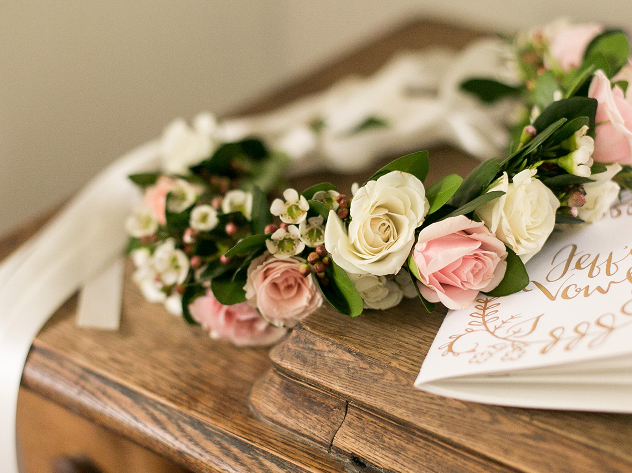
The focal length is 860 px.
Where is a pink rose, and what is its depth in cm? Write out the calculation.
Location: (234, 322)
Opposite edges: (189, 305), (281, 338)
Span in pixels = √((281 − 189)² + (338 − 305)²) = 98 px
Actual span ≈ 4.1 cm
Depth = focal length × actual span ÷ span in pixels = 860 × 4.1 ÷ 98 = 36.0 cm
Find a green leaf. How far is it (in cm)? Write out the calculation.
Location: (535, 140)
Opposite edges: (503, 164), (565, 118)
Span in pixels = √((565 − 503)² + (164 − 118)²) = 77 px
Actual span ≈ 2.9 cm
Depth = focal length × actual span ÷ span in pixels = 860 × 2.9 ÷ 77 = 32.4 cm
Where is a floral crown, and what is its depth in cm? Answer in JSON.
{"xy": [393, 208], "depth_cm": 31.0}
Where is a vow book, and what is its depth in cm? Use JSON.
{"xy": [610, 313], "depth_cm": 28.4}
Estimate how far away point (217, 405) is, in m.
0.339
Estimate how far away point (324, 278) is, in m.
0.326
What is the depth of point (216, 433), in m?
0.327
